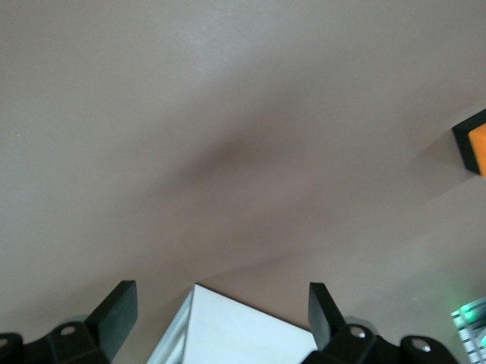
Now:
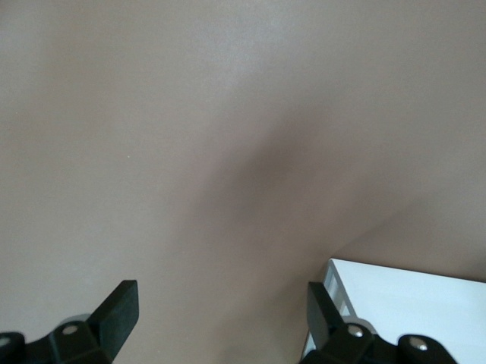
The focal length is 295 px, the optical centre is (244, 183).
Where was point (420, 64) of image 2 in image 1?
[313, 150]
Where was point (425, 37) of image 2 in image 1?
[322, 130]
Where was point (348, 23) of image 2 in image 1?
[264, 94]
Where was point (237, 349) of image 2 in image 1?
hidden
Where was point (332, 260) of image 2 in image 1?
[195, 286]
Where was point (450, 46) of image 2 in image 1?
[339, 145]
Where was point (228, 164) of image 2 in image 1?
[121, 176]
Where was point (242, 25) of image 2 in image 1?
[169, 58]
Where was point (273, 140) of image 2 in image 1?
[170, 169]
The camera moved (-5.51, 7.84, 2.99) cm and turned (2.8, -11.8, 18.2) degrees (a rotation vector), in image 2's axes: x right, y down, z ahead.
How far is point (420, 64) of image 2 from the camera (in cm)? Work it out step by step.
In image 1: (313, 150)
Lens distortion: small
Without the rotation = (313, 150) rotated by (-2.8, 11.8, -18.2) degrees = (367, 131)
Disparity in y = 131 - 64 = 67 px
Pixels from centre = 131 - 183 = -52 px
Depth = (focal length × move down - pixels from centre × move ahead) / disparity = (295 × 7.84 - (-52) × 2.99) / 67 = (2312.8 - (-155.48)) / 67 = 2468.28 / 67 = 36.8 cm
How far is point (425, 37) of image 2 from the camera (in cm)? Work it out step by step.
In image 1: (322, 130)
Lens distortion: small
Without the rotation = (322, 130) rotated by (-2.8, 11.8, -18.2) degrees = (369, 108)
Disparity in y = 108 - 37 = 71 px
Pixels from centre = 108 - 183 = -75 px
Depth = (focal length × move down - pixels from centre × move ahead) / disparity = (295 × 7.84 - (-75) × 2.99) / 71 = (2312.8 - (-224.25)) / 71 = 2537.05 / 71 = 35.7 cm
